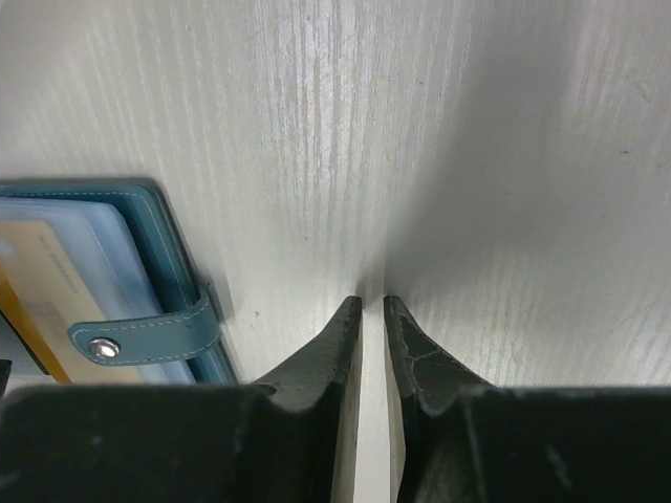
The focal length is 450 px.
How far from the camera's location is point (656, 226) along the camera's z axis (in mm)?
110

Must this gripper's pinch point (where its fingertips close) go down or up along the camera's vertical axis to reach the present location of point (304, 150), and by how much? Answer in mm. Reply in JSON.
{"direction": "up", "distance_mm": 45}

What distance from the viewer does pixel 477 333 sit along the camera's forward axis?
0.481 feet

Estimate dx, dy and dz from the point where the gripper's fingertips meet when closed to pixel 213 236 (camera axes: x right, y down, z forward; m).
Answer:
(-0.052, -0.022, 0.006)

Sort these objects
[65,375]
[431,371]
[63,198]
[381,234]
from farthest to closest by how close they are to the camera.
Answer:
[65,375] > [63,198] > [381,234] > [431,371]

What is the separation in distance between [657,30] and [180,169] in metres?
0.129

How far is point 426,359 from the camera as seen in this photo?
9.0 cm

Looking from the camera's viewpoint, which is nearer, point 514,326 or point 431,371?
point 431,371

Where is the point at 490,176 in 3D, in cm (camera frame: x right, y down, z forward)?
(4.1, -2.0, 11.6)

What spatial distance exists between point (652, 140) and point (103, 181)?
16.4cm

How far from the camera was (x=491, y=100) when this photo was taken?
4.15 inches

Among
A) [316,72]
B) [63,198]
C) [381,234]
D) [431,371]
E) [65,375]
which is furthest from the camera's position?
[65,375]

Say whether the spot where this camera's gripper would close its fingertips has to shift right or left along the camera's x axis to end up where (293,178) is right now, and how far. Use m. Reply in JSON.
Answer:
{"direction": "left", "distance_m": 0.024}

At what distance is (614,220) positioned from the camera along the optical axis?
112 mm

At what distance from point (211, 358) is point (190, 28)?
0.395 ft

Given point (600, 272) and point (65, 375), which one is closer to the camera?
point (600, 272)

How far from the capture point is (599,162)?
0.106m

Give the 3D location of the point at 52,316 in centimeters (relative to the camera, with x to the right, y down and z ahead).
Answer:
(-11.0, 2.6, 18.7)

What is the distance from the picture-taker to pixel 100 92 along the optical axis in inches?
5.39

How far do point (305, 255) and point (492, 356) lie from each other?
0.072 meters

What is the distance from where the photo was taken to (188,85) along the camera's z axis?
0.127m

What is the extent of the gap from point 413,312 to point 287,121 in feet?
0.237

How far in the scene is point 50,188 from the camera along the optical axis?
160mm

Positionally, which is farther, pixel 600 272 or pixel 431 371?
pixel 600 272

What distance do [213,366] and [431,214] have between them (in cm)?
11.4

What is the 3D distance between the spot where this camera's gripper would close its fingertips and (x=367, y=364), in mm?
32

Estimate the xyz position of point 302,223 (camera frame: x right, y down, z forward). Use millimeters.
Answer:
(-10, -9, 142)
